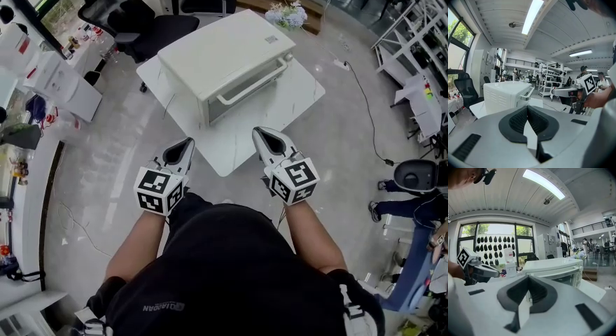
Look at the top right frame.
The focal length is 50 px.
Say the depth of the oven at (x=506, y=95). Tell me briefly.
The camera sees the oven at (x=506, y=95) at a depth of 205 mm.
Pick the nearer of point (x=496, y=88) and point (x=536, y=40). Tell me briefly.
Between point (x=496, y=88) and point (x=536, y=40), the lens is nearest to point (x=496, y=88).
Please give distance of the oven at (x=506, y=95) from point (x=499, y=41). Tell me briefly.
Measured in 3D, the distance from the oven at (x=506, y=95) to point (x=499, y=41) is 3323 mm.
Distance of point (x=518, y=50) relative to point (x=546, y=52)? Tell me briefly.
Between point (x=546, y=52) and point (x=518, y=50), the distance is 1844 mm.
